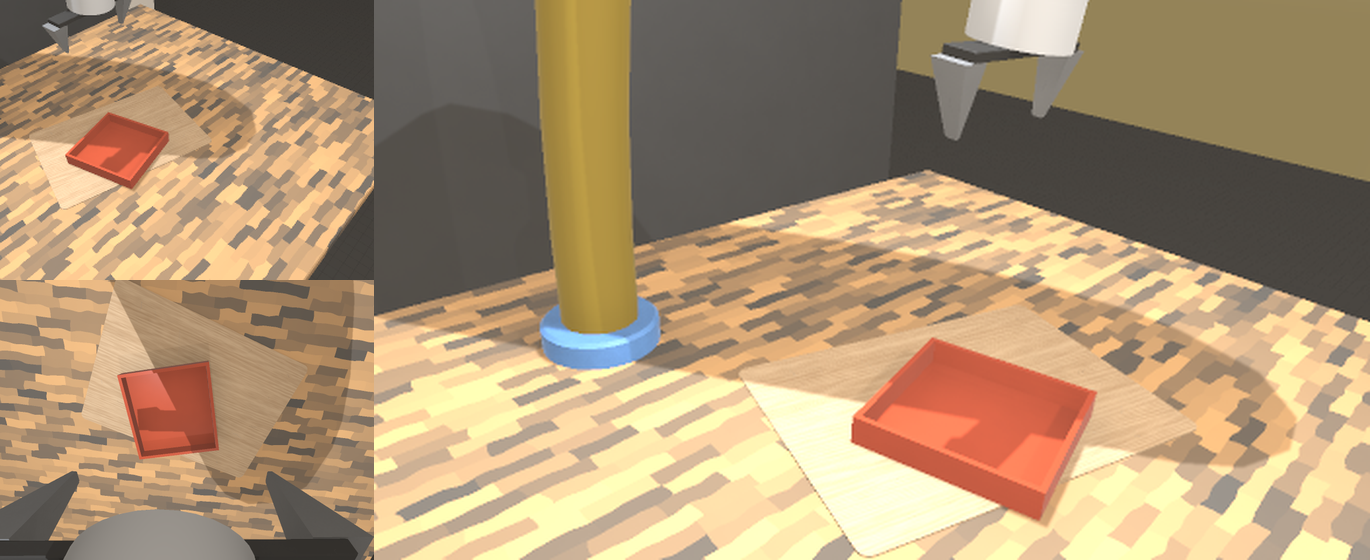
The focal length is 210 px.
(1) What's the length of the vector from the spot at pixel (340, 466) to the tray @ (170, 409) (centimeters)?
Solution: 30.1 cm
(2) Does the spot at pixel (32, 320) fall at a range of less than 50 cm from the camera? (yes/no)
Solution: yes
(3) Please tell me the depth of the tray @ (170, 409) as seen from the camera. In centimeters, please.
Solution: 32.0 cm
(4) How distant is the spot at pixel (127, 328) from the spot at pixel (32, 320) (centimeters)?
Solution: 12.9 cm
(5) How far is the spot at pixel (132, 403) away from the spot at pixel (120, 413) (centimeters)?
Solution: 2.7 cm
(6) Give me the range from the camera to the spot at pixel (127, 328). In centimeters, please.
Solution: 28.6 cm
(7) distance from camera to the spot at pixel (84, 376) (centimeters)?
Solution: 31.3 cm
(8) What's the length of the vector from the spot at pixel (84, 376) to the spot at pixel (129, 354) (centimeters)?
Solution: 7.8 cm
